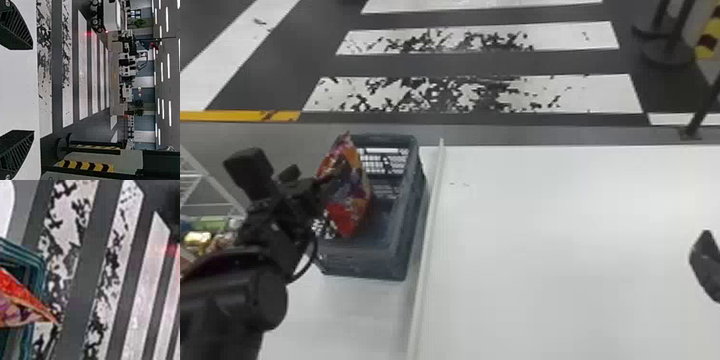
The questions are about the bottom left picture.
- I want to know how far the crate located at (18, 359) is from the camera. In feet, please. Use a full sentence.
- The depth at the crate located at (18, 359) is 1.1 feet.
- Range to the spot at (56, 303) in feet? Use a full sentence.
- The depth at the spot at (56, 303) is 6.7 feet.
- depth of the spot at (157, 223)
In feet, please. Use a full sentence.
- The spot at (157, 223) is at a depth of 10.8 feet.
- I need to know: is the spot at (154, 188) nearer the camera than the spot at (96, 238) is? True or false?
- False
- Quick check: how far is the crate located at (18, 359) from the spot at (76, 263) in feet? Use a full sentence.
- The distance of the crate located at (18, 359) from the spot at (76, 263) is about 6.0 feet.
- Estimate the distance that separates the spot at (96, 238) and the spot at (23, 334). In feet, please. Use a full sentence.
- From the spot at (96, 238) to the spot at (23, 334) it is 6.6 feet.
- What's the depth of the spot at (76, 263) in this frame in feet? Use a full sentence.
- The depth of the spot at (76, 263) is 7.1 feet.
